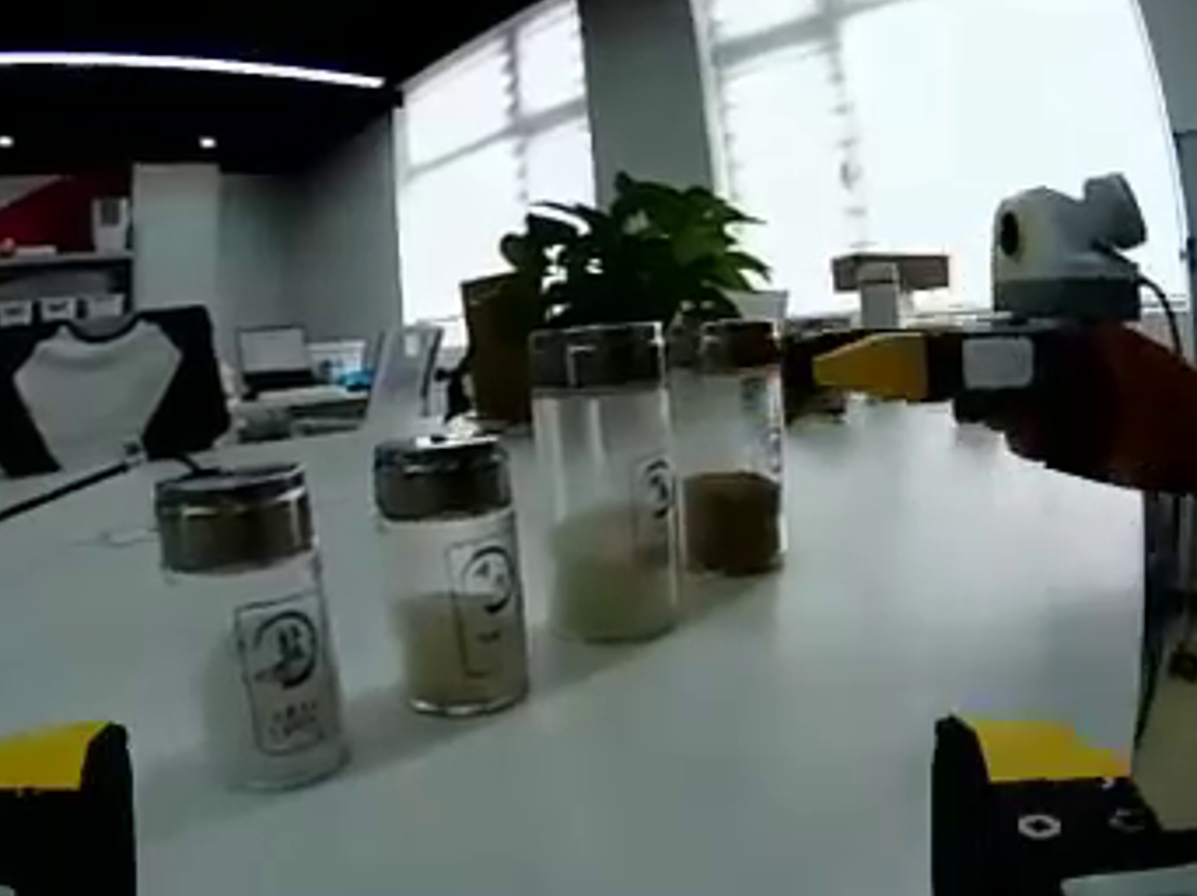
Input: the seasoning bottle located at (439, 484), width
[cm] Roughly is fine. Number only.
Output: 4
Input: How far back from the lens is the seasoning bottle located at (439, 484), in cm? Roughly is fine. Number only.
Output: 22
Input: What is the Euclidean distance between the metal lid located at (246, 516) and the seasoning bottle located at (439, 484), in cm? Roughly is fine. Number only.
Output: 6
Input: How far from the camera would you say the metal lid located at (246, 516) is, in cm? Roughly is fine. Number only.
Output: 18
